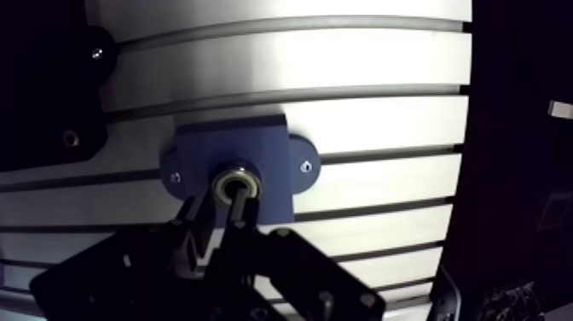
From the lens, the spot at pixel (21, 256) is about 27.9 cm away.
The spot at pixel (552, 227) and the spot at pixel (426, 37) sit about 222.3 cm from each other.
Comparing how far the spot at pixel (552, 227) and the spot at pixel (311, 47) are from the camera, the nearer is the spot at pixel (311, 47).
